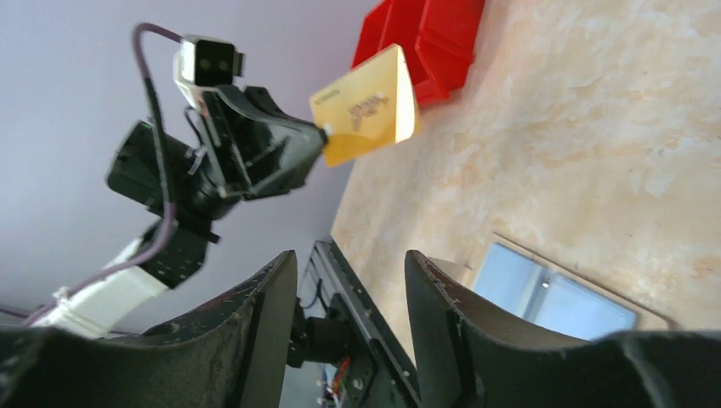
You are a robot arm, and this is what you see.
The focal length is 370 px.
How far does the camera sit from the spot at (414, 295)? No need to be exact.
120 millimeters.
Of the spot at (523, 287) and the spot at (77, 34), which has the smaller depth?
The spot at (523, 287).
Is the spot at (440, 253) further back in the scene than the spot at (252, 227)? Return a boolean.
False
